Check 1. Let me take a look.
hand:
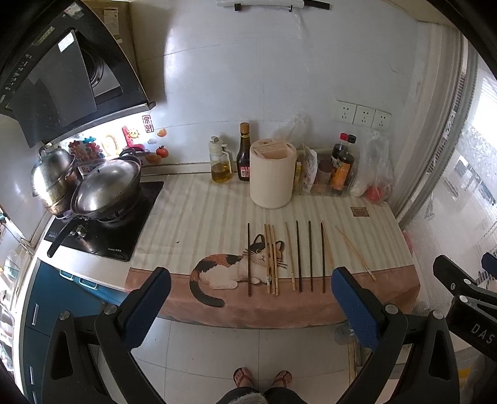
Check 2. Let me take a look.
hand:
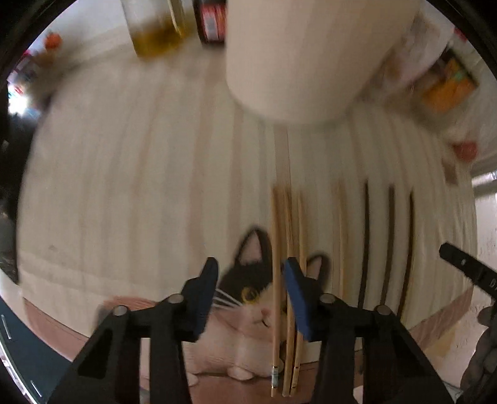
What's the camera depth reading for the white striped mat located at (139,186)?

The white striped mat located at (139,186) sits about 17.2 cm away.

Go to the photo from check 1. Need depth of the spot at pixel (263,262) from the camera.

53.4 cm, roughly.

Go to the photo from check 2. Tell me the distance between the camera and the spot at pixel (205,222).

Approximately 17.0 cm.

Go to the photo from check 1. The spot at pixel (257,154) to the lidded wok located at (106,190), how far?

Just about 53.1 cm.

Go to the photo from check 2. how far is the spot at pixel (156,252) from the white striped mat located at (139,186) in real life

Around 6.8 cm, point to point.

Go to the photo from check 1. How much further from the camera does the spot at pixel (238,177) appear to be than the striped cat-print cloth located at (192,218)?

15.1 cm.

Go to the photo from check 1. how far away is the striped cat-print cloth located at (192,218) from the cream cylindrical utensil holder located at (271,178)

roughly 30.5 cm

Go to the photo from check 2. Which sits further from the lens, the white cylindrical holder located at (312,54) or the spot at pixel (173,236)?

The spot at pixel (173,236), by depth.

